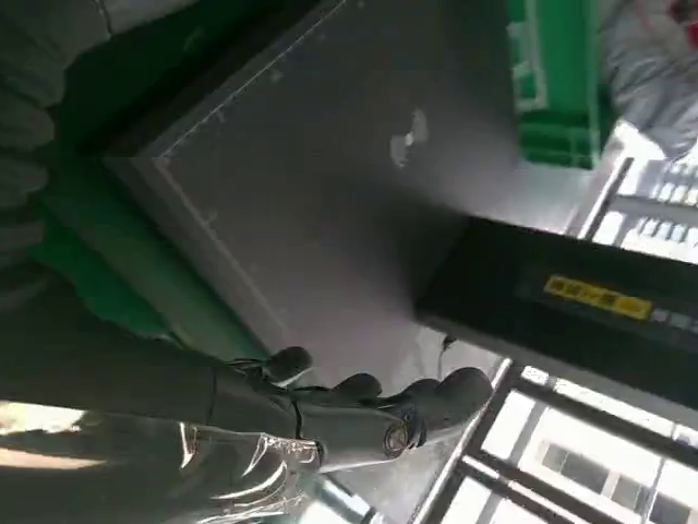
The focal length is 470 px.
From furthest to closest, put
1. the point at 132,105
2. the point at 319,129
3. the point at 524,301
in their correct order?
1. the point at 524,301
2. the point at 319,129
3. the point at 132,105

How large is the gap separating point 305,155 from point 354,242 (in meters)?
0.10

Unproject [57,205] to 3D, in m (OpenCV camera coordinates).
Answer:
(-0.149, -0.029, 0.245)

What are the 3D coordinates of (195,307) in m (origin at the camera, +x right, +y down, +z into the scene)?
(-0.102, 0.030, 0.317)

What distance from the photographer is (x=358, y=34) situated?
1.104 ft

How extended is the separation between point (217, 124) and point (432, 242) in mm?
284

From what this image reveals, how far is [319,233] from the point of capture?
1.193ft

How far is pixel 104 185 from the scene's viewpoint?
0.838ft

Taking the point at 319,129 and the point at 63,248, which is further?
the point at 319,129

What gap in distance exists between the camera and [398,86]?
1.280ft

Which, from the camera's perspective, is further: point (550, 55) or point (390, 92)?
point (550, 55)

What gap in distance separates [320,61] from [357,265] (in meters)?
0.17

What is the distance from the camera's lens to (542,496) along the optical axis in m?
2.04

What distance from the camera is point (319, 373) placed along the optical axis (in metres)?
0.41

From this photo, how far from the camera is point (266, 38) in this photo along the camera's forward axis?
0.29 meters

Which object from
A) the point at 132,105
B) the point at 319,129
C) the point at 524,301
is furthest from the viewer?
the point at 524,301

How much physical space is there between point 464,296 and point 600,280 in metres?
0.13

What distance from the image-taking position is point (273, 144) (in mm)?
306

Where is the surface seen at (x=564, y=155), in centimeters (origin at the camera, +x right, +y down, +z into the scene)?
(28.8, -14.2, 61.9)

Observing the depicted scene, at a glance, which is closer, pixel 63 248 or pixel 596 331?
pixel 63 248

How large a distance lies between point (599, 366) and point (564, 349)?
0.03 metres

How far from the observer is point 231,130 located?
0.28m

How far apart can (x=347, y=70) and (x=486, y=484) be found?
223.5 cm
